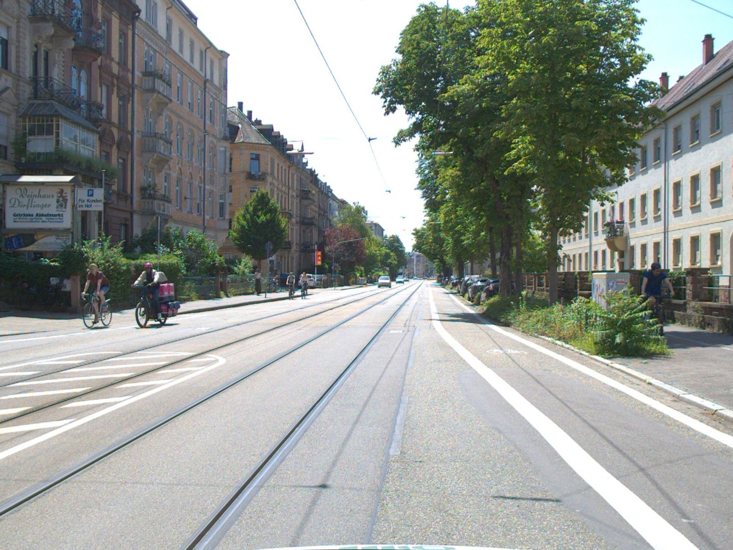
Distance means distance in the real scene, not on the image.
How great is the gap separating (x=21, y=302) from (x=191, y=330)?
10.6m

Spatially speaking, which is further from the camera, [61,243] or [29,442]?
[61,243]

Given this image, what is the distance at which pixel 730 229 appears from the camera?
3377cm

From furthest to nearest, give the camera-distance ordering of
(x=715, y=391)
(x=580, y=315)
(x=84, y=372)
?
(x=580, y=315), (x=84, y=372), (x=715, y=391)

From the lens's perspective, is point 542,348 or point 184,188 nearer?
point 542,348

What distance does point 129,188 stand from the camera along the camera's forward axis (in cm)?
4561

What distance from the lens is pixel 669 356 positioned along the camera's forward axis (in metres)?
13.5

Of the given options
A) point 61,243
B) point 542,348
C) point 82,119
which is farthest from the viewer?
point 82,119

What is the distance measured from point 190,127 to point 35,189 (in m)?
31.9

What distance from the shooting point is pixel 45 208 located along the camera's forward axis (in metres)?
26.5

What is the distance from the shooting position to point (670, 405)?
29.8 feet

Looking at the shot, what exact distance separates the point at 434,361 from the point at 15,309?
750 inches

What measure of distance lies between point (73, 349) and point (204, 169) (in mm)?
47945

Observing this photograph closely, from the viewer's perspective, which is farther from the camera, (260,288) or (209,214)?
(209,214)

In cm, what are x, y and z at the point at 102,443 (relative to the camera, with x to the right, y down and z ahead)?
(-237, 144, 662)

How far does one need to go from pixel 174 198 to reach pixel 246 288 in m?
8.85

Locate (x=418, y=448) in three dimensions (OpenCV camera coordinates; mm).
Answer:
(448, 1439, 6470)

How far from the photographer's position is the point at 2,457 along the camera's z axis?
603cm

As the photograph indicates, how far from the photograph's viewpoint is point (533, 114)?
20.6 meters

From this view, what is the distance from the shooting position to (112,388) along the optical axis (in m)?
9.91

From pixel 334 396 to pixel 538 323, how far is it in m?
11.8

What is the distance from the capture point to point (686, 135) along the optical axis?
39385mm

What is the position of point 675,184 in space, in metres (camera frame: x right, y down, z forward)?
(17.24, -4.83, 41.47)
